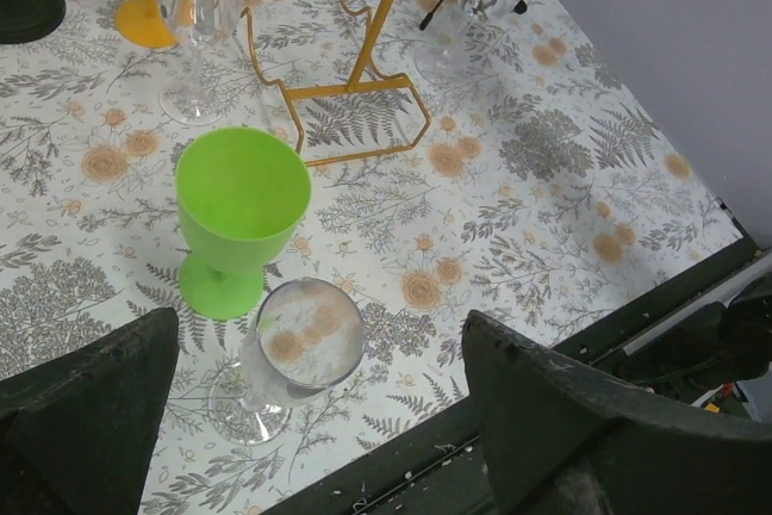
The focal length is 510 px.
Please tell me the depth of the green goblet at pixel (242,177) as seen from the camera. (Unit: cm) 36.8 cm.
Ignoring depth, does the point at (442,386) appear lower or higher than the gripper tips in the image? The point at (442,386) is lower in the image.
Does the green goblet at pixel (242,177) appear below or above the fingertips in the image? The green goblet at pixel (242,177) appears above the fingertips in the image.
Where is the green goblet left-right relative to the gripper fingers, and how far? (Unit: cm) Around 5.7 cm left.
